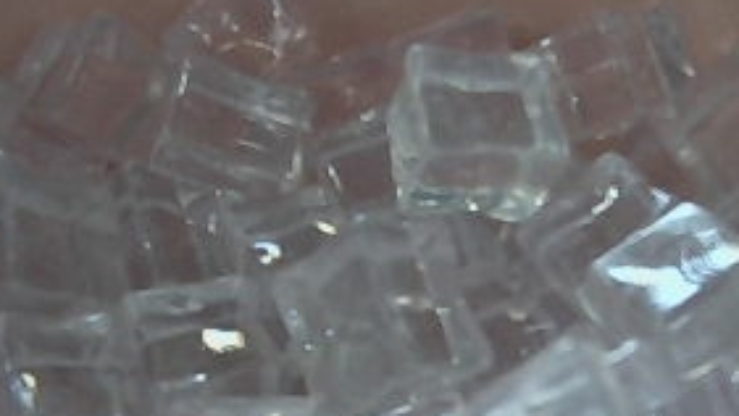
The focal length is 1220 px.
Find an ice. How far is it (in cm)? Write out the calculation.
Pixel: (479, 143)
Opposite edges: (387, 125), (565, 141)
Apparent size = sqrt((565 - 387)^2 + (141 - 125)^2) = 179 px
Physical size ≈ 3.1 cm
Depth = focal length * physical size / apparent size = 1220 * 3.1 / 179 = 21.1 cm
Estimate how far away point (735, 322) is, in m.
0.173
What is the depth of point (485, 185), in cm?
20.5
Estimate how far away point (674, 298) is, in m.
0.176
